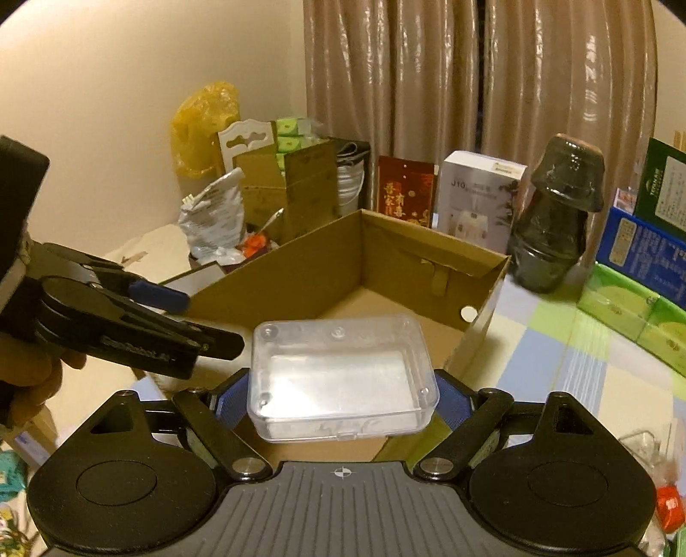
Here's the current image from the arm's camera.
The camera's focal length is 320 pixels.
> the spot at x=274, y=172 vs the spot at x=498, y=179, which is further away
The spot at x=274, y=172.
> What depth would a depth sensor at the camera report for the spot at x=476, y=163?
47 cm.
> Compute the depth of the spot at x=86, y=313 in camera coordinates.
10 cm.
